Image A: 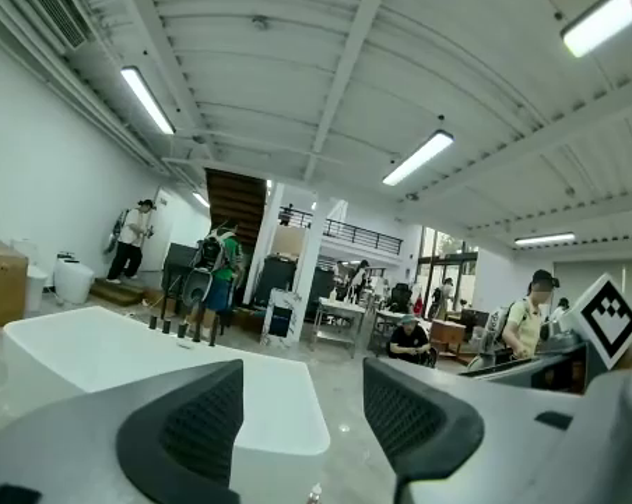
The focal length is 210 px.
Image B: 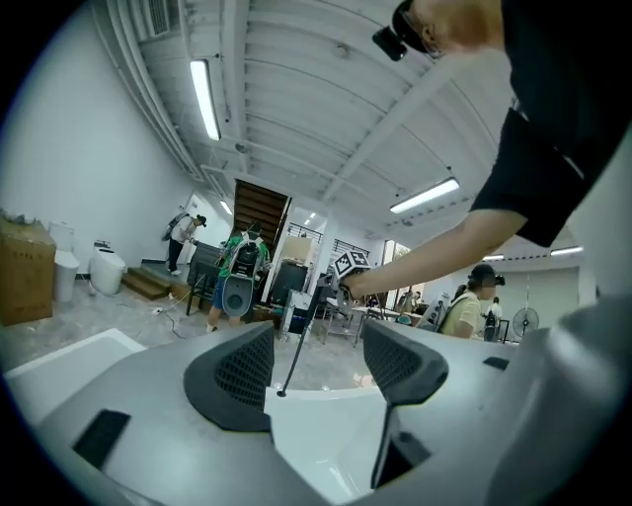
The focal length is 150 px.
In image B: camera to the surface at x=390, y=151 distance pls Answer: ~1.65 meters
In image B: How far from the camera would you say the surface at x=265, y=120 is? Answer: ~1.61 meters
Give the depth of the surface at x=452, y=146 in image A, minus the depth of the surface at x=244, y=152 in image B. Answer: 0.28 meters
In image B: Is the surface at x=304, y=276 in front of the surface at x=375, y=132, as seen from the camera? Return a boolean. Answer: false
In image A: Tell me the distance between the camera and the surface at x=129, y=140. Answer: ~2.40 meters
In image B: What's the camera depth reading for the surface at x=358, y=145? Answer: ~1.73 meters
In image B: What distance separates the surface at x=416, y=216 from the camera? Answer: ~2.90 meters
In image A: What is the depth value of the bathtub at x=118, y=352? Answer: ~0.68 meters
